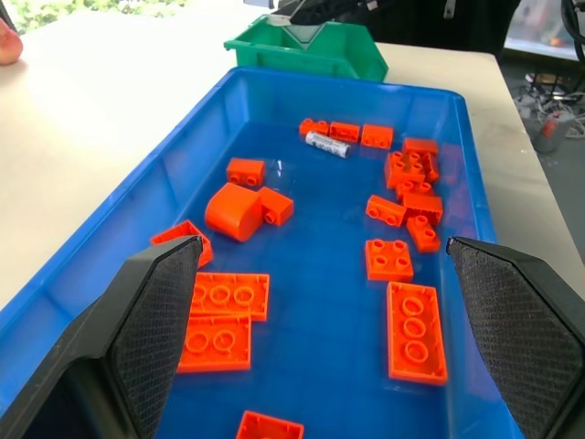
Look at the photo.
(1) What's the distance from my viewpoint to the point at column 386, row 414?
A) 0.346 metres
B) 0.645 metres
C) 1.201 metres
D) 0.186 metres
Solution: D
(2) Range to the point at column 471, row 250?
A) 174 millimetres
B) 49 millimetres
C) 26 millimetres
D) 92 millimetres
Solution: D
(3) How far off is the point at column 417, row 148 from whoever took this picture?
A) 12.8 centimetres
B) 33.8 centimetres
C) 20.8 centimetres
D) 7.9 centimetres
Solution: B
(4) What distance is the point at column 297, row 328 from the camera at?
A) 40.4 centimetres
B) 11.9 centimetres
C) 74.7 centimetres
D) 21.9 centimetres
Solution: D
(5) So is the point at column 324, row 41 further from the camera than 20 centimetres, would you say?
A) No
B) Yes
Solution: B
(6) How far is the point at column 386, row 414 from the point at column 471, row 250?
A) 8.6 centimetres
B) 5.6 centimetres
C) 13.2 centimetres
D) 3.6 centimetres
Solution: C
